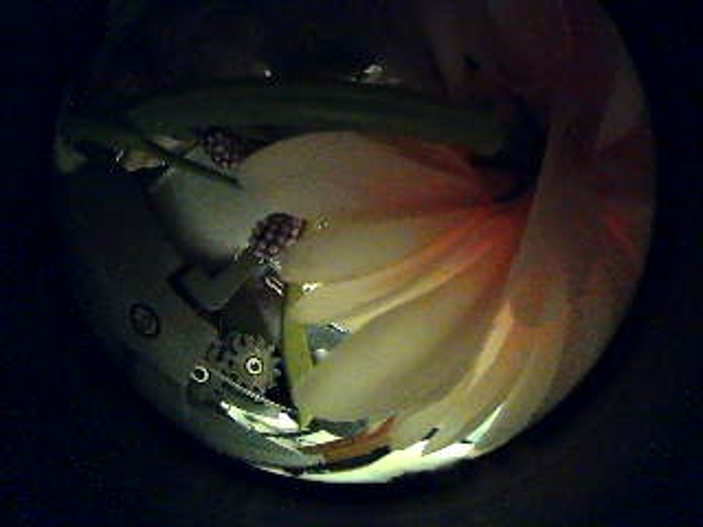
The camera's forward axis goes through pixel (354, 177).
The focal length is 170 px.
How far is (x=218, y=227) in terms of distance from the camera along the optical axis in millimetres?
1156
